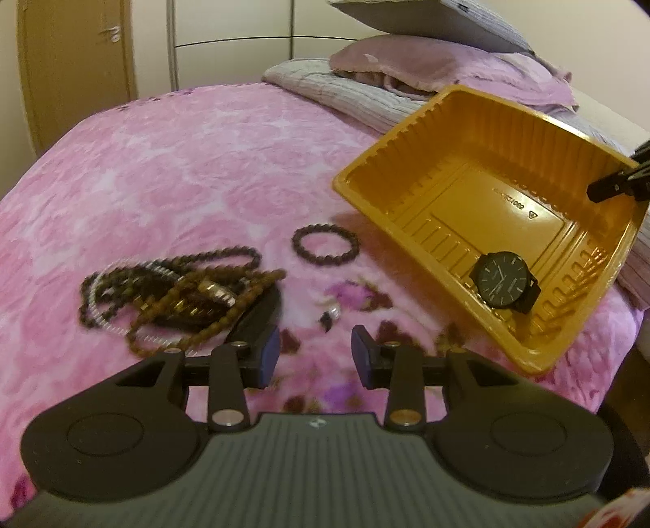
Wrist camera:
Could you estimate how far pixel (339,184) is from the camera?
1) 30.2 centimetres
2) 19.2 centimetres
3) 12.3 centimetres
1) 30.2 centimetres
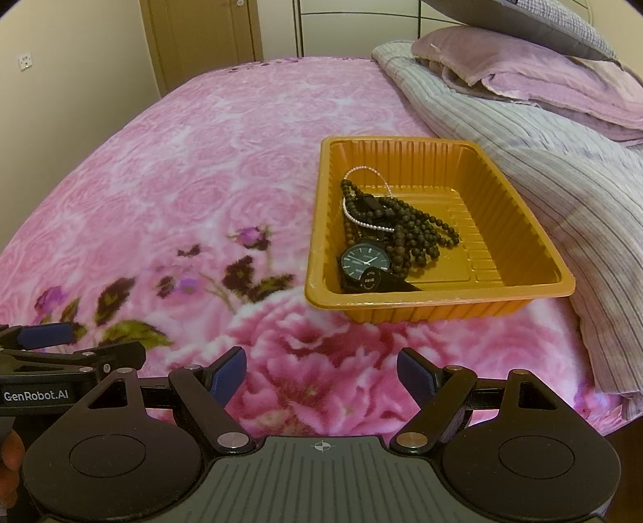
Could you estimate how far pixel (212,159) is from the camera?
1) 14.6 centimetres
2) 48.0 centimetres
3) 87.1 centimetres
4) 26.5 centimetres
2) 48.0 centimetres
